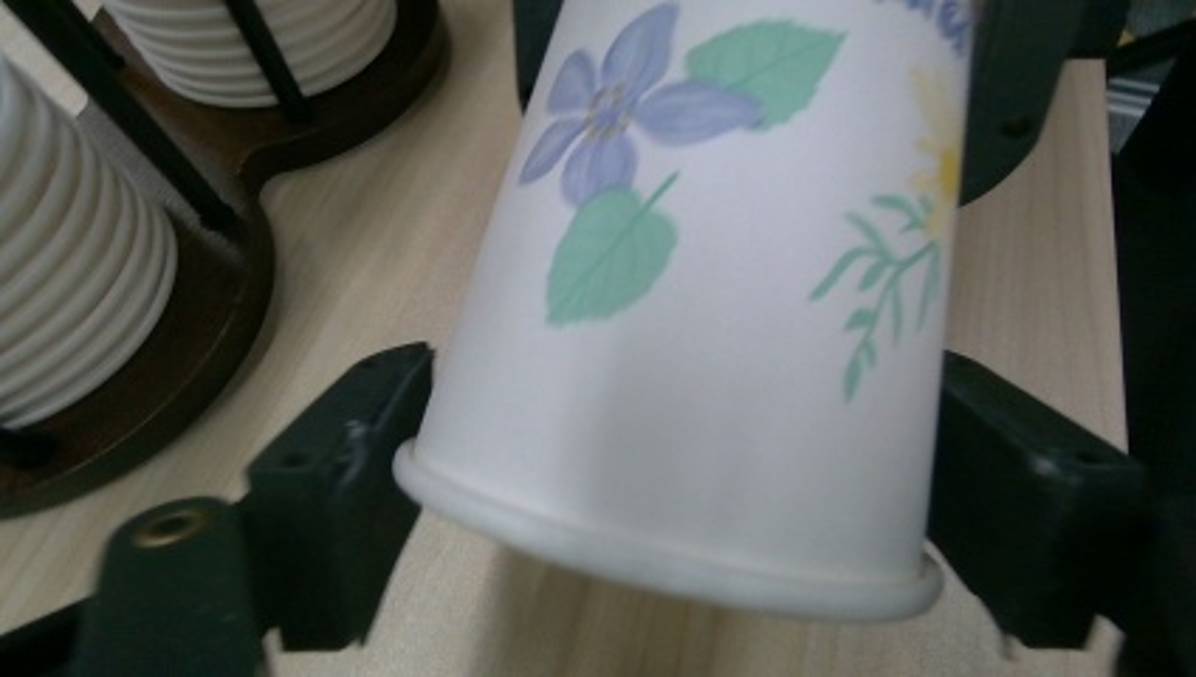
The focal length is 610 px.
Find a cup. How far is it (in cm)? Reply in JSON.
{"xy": [678, 430], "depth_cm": 5.0}
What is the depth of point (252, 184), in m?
0.169
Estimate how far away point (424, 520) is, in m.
0.133
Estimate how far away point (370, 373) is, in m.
0.079
